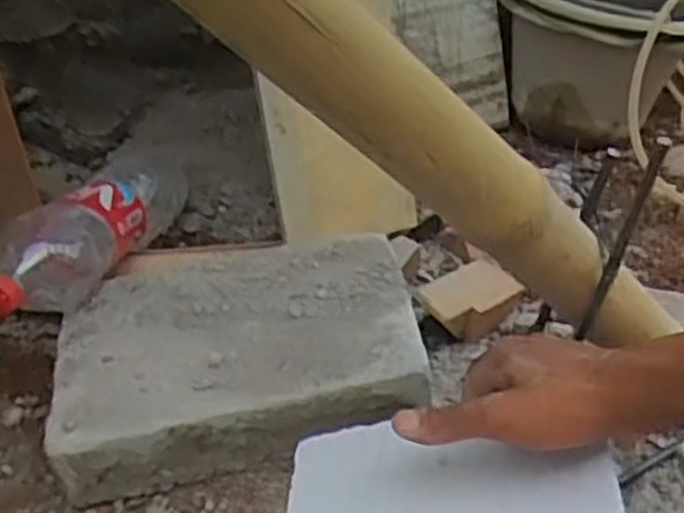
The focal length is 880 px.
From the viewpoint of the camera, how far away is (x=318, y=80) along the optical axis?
0.418 metres

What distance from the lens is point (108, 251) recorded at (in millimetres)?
853

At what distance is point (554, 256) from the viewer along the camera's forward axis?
0.532 m

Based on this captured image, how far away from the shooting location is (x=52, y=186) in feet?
3.487

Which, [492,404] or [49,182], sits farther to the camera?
[49,182]

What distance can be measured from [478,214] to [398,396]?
0.262 metres

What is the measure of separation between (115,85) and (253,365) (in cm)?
49.6

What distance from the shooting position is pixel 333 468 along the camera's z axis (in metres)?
0.566

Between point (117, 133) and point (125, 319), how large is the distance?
37.5cm

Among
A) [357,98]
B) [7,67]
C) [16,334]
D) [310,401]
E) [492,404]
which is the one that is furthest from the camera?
[7,67]

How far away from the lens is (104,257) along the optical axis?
852 millimetres

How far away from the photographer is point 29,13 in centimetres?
103.9

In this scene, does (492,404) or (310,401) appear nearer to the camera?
(492,404)

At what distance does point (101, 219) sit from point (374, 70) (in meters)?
0.490

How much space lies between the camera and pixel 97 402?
0.731 m

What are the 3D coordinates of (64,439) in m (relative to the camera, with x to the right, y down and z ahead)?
(-0.214, 0.143, 0.704)

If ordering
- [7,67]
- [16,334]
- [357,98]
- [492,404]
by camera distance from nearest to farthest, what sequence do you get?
[357,98], [492,404], [16,334], [7,67]

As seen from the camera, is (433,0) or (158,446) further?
(433,0)

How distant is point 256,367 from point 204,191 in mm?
349

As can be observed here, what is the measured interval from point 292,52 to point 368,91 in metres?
0.041

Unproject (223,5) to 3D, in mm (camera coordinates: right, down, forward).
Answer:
(-52, -111, 394)

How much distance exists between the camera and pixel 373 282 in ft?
2.594

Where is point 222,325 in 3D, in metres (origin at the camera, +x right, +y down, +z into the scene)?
(-0.104, 0.060, 0.783)
